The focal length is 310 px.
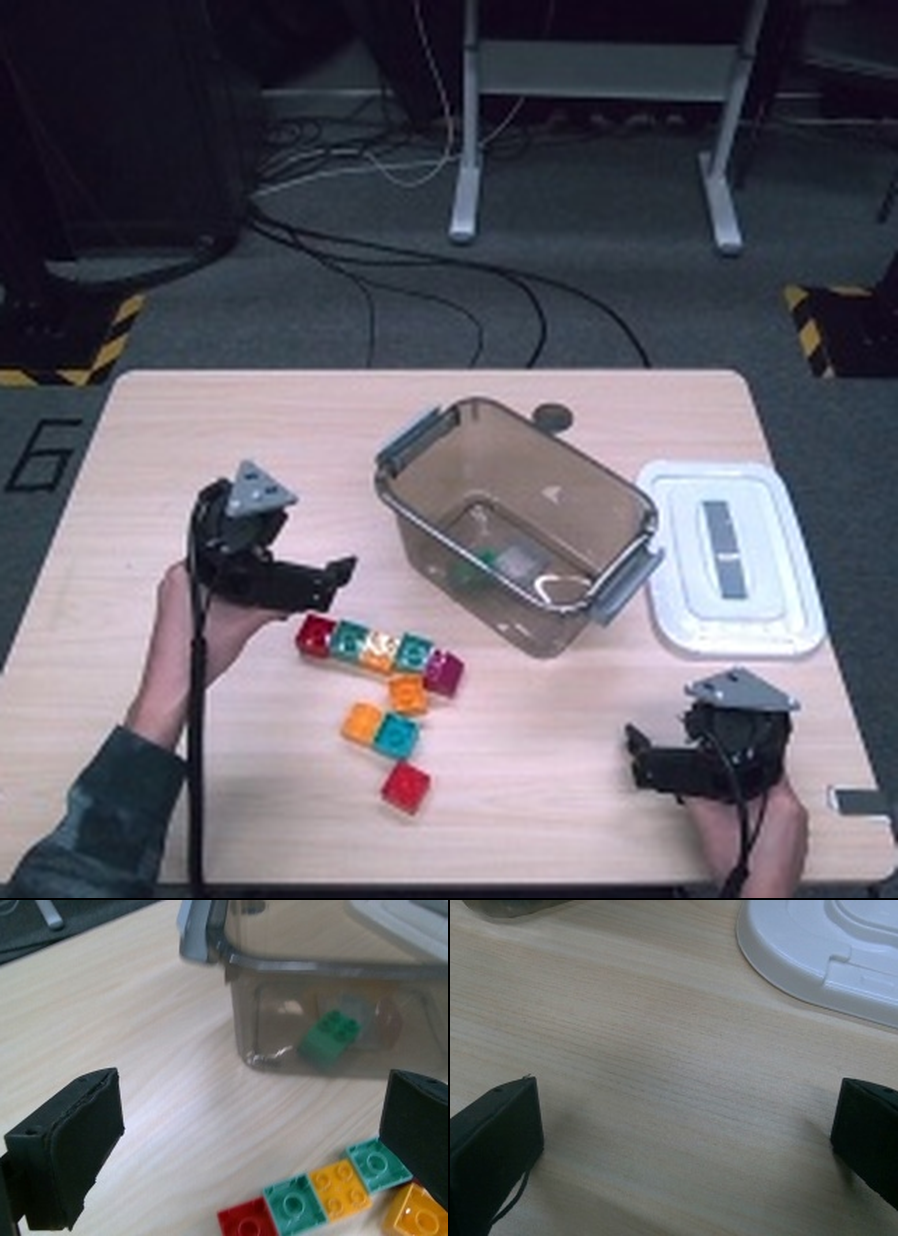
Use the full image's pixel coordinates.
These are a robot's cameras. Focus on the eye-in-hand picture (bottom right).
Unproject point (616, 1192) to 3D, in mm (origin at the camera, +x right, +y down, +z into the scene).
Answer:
(-17, 37, 89)

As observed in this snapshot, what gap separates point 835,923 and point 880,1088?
0.298ft

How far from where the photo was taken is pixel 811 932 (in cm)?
12.7

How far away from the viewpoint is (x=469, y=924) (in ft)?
0.46

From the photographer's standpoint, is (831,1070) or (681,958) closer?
(831,1070)

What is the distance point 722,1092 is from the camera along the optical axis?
0.11m

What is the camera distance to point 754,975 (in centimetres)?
13.1

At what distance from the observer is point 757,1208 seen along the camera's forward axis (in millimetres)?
89

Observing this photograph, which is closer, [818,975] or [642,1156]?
[642,1156]

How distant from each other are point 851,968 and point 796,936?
0.079 ft

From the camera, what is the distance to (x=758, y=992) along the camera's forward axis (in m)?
0.13

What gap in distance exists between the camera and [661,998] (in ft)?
0.41

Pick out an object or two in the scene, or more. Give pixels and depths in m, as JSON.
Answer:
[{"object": "lid", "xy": [855, 963], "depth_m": 0.122}]

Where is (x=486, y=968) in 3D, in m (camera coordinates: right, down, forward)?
(-0.081, -0.043, 0.127)

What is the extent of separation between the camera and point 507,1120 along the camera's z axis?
63 millimetres

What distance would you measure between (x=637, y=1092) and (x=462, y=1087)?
6.1 cm

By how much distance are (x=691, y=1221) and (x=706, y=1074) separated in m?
0.05
